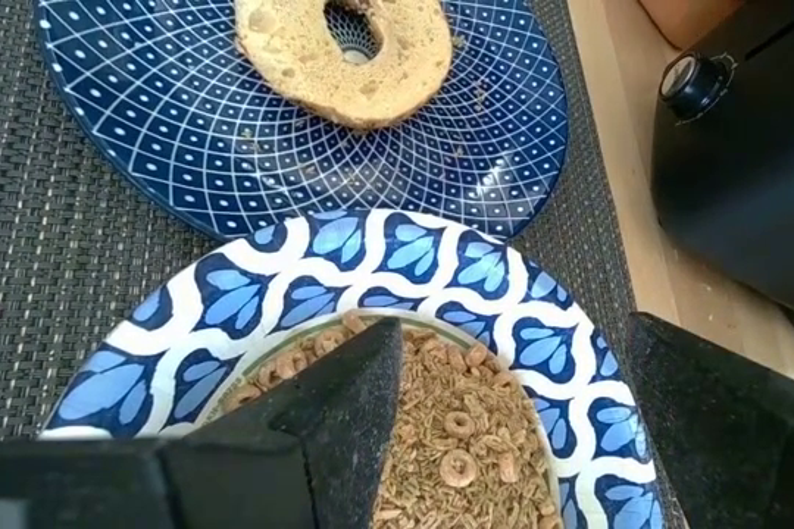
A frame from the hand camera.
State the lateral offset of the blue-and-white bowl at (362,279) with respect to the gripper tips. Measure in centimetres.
left 4.6
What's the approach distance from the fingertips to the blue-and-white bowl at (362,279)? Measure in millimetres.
58
